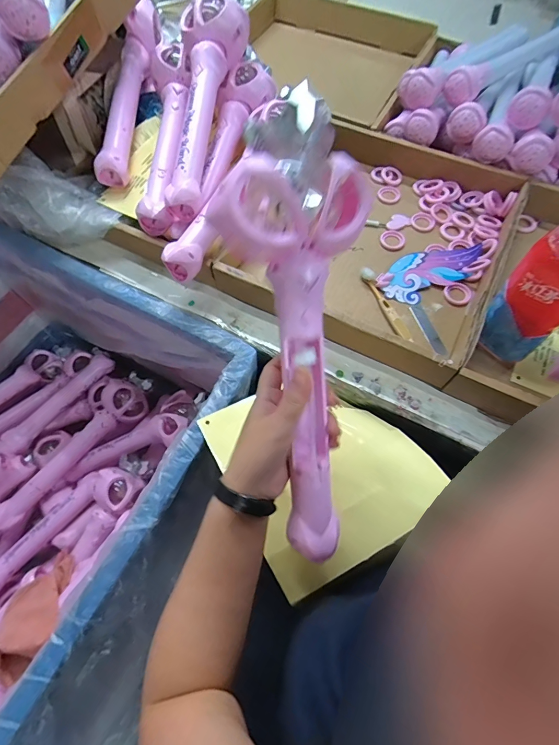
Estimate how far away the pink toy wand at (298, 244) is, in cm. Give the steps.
Opposite edges: (328, 109), (289, 541)
Actual size ≈ 36.1 cm
Size in the image = √((328 - 289)² + (541 - 109)²) = 434 px
Focal length ≈ 370 px
Distance = focal length · actual size / size in the image = 370 · 36.1 / 434 = 30.8 cm
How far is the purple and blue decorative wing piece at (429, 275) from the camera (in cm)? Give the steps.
Opposite edges: (383, 292), (483, 246)
Actual size ≈ 16.5 cm
Size in the image = √((483 - 383)² + (292 - 246)²) = 110 px
Distance = focal length · actual size / size in the image = 370 · 16.5 / 110 = 55.5 cm
